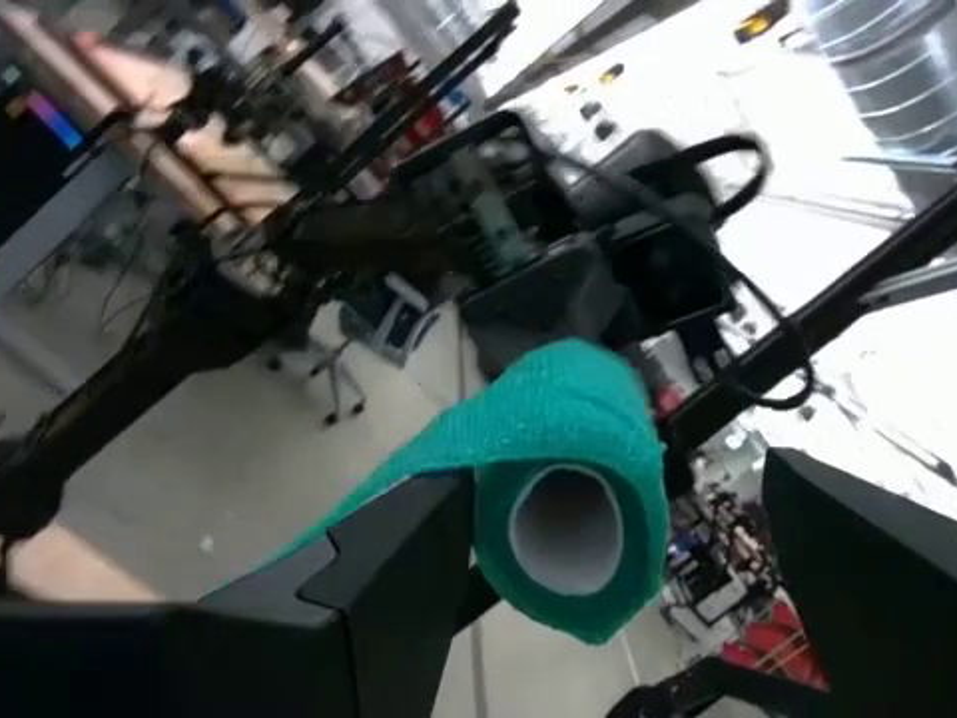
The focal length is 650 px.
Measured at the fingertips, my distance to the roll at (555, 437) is 0.5in.
